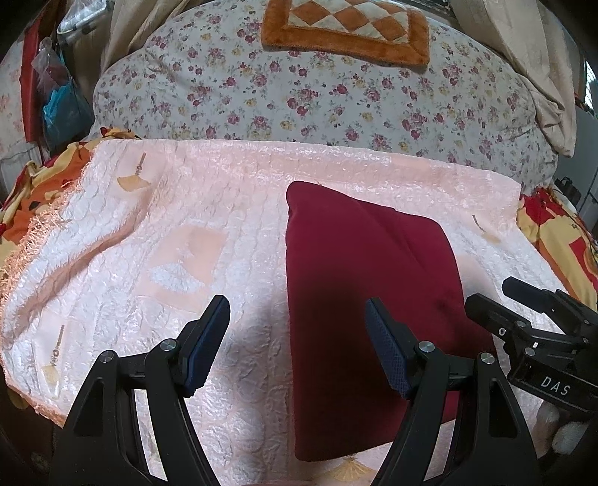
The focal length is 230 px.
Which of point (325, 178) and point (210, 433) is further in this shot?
point (325, 178)

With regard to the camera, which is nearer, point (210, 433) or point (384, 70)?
point (210, 433)

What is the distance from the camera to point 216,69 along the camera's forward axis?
409 mm

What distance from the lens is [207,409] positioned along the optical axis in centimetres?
14.6

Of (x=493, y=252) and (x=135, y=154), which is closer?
(x=493, y=252)

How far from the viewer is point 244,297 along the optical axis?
234 mm

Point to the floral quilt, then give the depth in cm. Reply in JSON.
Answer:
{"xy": [336, 97], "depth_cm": 41.4}

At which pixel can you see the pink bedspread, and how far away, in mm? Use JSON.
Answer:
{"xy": [224, 209], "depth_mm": 360}

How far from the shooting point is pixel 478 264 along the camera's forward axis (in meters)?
0.286

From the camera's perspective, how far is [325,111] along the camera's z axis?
42.4cm

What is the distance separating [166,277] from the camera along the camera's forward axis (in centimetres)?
23.4

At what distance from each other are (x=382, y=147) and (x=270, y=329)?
0.424 metres

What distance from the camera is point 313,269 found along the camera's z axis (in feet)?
0.607

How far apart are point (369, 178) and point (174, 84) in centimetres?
53.0

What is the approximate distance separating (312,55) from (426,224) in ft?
1.426

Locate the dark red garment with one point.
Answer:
(366, 269)

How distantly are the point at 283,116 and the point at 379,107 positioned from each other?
21.6cm

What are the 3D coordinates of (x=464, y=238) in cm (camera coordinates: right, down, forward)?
(31.6, -1.2, 34.6)

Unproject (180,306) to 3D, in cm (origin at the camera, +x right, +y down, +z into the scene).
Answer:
(-11.9, 6.4, 21.2)

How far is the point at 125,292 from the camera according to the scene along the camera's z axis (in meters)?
0.218
